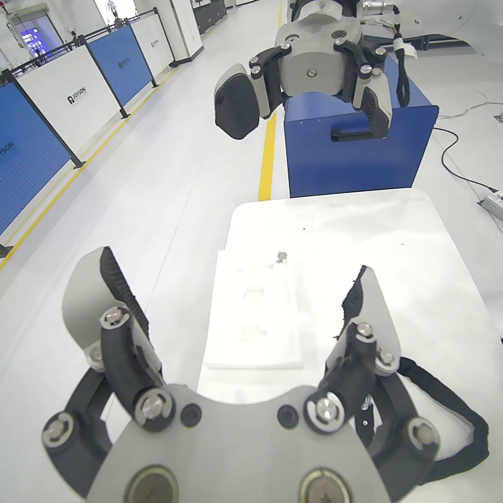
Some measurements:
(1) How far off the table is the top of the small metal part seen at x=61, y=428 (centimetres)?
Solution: 45.0 cm
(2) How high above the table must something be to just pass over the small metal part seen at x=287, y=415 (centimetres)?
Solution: 44.0 cm
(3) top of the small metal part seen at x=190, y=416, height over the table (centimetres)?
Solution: 44.5 cm
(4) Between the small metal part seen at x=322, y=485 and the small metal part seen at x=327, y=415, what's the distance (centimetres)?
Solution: 1.5 cm
